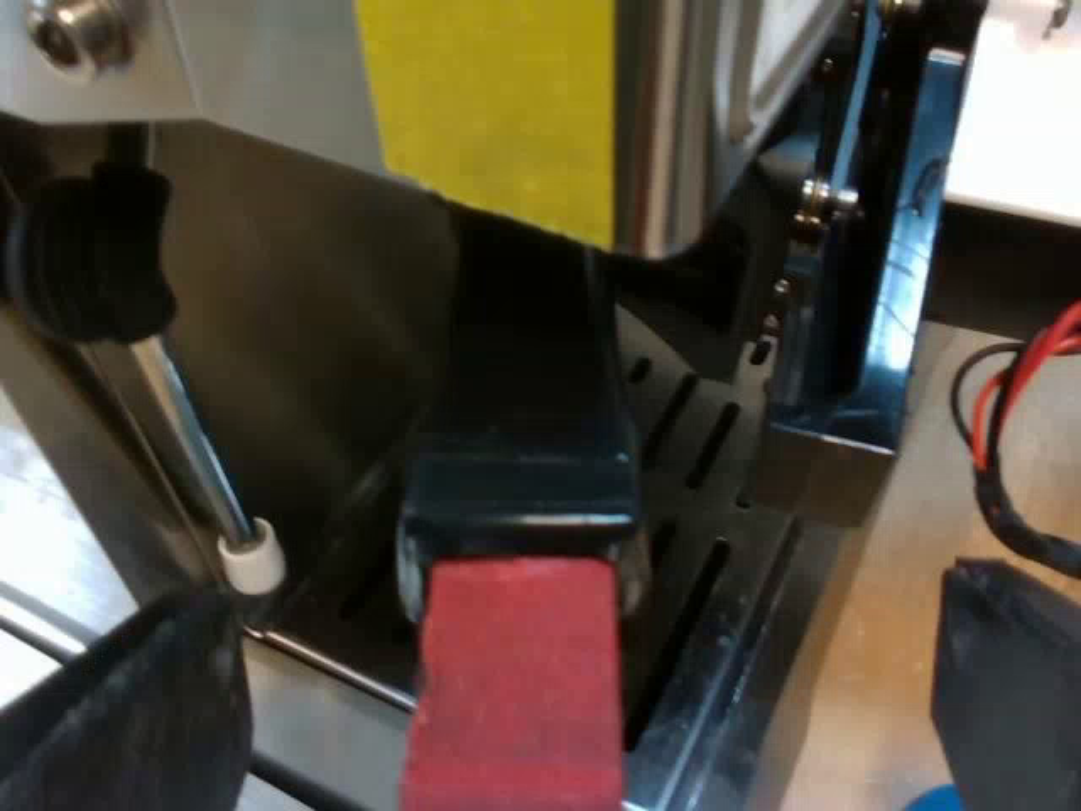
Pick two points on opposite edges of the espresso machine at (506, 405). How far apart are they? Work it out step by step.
Physical size ≈ 14.6 cm
Endpoints: (16, 405), (906, 405)
Size in pixels = 906 - 16 = 890 px
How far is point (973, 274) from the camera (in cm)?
17.8
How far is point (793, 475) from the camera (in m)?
0.152
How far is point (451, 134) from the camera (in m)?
0.093
